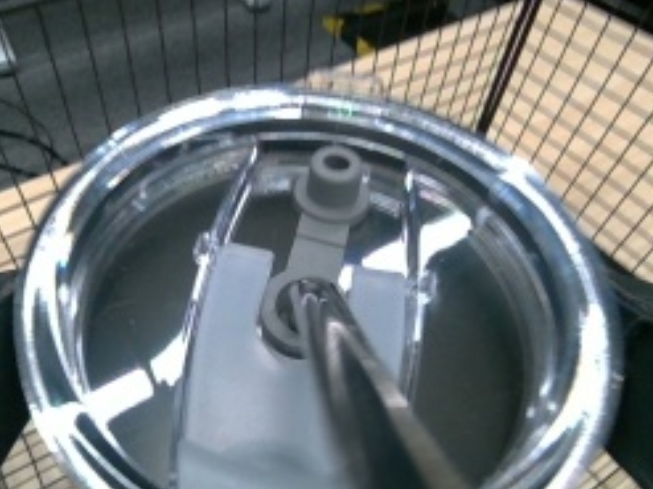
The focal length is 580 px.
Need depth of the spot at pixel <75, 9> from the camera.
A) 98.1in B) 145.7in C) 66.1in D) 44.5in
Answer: C
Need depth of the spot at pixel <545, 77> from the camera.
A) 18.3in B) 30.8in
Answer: A
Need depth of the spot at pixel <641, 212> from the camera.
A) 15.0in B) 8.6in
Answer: A
